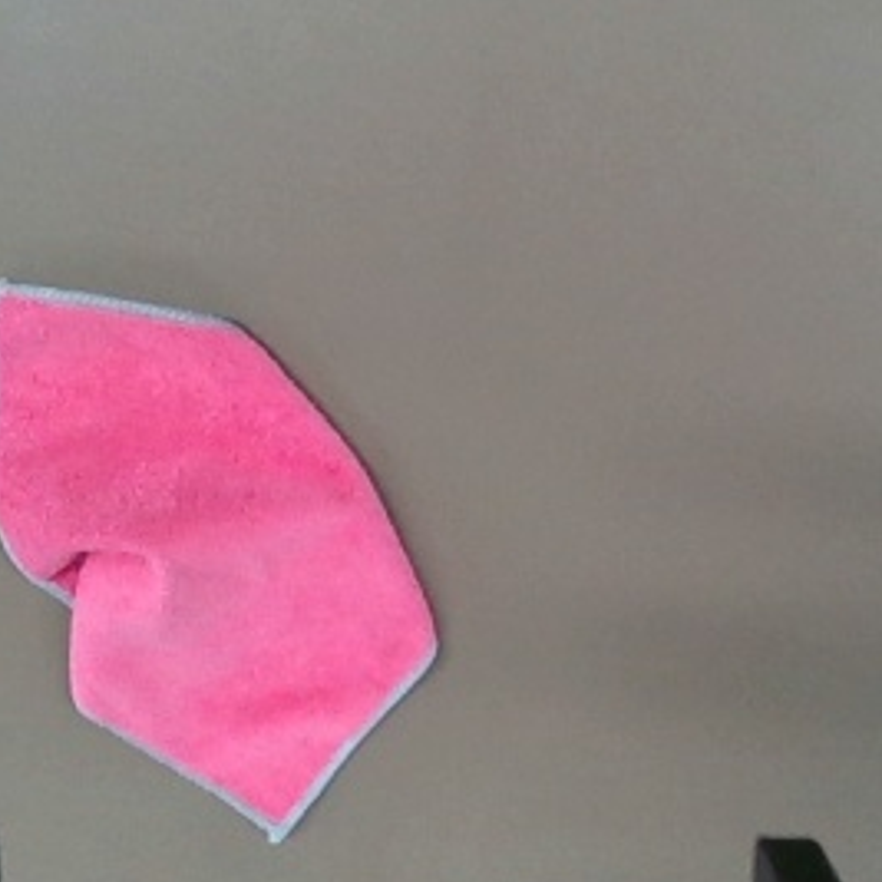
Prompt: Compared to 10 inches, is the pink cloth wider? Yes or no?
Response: no

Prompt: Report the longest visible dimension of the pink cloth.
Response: I make the pink cloth about 9.9 inches.

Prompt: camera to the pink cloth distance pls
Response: Depth: 21.9 inches.

